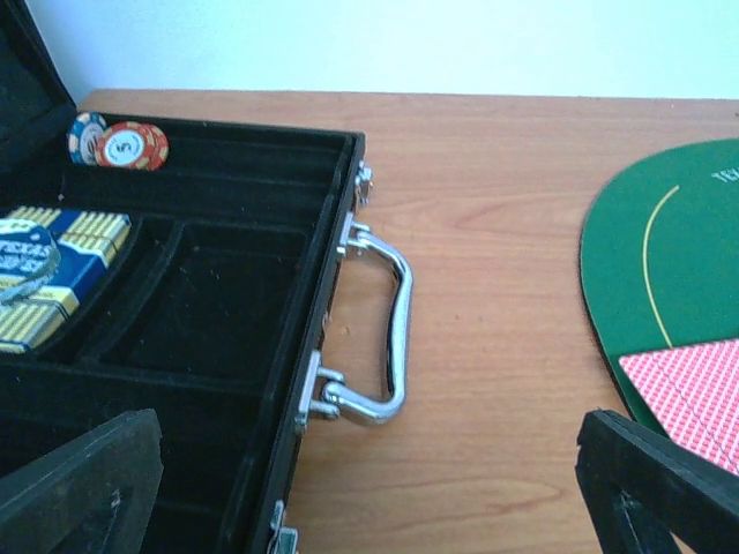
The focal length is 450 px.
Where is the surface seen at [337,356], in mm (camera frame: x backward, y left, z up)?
(-214, 13, -36)

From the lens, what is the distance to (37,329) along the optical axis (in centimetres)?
18.9

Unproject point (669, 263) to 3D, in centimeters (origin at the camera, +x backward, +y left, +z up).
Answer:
(-26.8, -18.2, 0.9)

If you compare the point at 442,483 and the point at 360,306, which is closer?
the point at 442,483

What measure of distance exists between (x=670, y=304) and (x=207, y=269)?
250 mm

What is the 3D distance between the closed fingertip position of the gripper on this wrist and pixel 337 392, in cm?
7.7

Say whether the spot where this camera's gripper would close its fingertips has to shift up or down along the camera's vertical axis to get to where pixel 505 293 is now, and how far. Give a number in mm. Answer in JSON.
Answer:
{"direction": "up", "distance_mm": 26}

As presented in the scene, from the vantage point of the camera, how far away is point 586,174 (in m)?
0.34

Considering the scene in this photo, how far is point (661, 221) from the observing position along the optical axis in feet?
0.98

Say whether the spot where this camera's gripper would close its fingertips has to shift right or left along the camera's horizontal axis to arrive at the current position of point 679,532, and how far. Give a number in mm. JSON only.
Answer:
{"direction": "right", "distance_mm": 46}

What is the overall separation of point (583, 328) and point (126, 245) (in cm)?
24.3

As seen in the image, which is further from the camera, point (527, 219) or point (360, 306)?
point (527, 219)

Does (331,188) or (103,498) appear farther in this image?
(331,188)

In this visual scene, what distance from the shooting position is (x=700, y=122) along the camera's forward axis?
1.349 ft

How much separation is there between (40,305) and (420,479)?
0.590ft

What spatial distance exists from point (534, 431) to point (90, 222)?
24.4 cm

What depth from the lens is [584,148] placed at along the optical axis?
1.211ft

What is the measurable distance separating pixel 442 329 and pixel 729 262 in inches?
7.47

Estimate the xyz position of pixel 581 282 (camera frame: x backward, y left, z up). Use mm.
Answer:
(-255, -123, -2)

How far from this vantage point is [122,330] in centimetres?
19.7

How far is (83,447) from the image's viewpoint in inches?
2.86

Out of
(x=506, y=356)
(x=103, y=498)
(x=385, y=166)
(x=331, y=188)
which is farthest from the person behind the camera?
(x=385, y=166)

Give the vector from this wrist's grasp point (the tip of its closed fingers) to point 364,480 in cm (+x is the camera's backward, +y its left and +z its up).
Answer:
(-7.8, 0.1, -4.3)

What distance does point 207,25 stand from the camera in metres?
0.38

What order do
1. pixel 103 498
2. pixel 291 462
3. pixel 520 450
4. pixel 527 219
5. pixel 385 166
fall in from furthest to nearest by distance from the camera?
pixel 385 166
pixel 527 219
pixel 520 450
pixel 291 462
pixel 103 498

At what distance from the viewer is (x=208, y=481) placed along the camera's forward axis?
150mm

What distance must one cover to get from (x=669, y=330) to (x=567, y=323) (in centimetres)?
5.1
